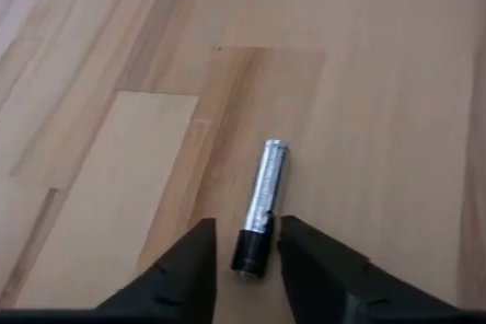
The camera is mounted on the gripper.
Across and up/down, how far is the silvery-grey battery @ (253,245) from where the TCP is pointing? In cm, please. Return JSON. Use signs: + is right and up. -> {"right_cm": 0.2, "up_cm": -0.2}
